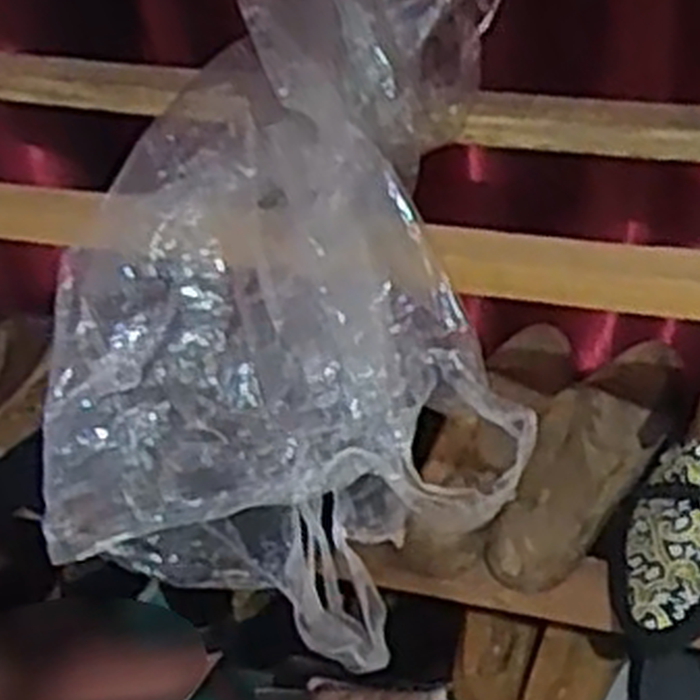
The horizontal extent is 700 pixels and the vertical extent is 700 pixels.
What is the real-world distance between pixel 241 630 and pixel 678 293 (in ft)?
1.809

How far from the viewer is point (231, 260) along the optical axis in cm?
59.4

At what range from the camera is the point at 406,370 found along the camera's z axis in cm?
48.0

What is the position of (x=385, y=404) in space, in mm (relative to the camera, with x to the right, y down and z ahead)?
(15, 22, 477)

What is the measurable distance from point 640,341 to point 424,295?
387 mm

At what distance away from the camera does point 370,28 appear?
59.5 cm

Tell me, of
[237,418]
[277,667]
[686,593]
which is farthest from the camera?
[277,667]

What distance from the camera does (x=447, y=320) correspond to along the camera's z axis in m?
0.482

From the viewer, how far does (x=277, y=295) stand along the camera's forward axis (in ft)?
1.686

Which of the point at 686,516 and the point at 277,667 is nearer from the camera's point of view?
the point at 686,516

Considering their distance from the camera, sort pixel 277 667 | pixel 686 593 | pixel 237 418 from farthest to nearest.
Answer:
1. pixel 277 667
2. pixel 686 593
3. pixel 237 418

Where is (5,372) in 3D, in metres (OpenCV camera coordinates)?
(-0.217, 0.017, 0.786)

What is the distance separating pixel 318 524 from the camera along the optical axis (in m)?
0.473

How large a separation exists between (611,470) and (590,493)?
25 mm

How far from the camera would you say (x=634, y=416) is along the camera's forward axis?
2.461 ft

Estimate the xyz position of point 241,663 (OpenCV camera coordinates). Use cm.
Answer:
(-8.5, 24.8, 92.1)

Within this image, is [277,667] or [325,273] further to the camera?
[277,667]

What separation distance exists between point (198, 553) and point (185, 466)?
0.079 m

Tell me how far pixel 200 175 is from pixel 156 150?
0.022m

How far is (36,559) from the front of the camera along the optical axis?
0.968 meters

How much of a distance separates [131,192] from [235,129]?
79 mm

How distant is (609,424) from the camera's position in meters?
0.720
